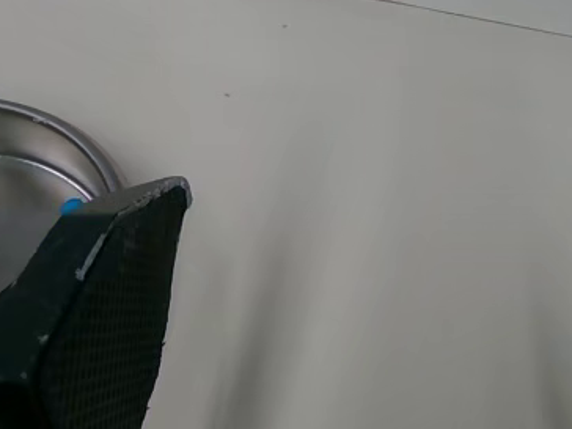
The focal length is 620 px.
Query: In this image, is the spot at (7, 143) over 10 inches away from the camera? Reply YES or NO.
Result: NO
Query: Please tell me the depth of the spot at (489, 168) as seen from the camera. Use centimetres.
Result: roughly 21.9 centimetres
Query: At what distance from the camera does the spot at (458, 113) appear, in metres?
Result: roughly 0.237 metres
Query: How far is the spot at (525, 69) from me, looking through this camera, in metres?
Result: roughly 0.257 metres
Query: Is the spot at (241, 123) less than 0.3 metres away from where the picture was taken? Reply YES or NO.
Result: YES
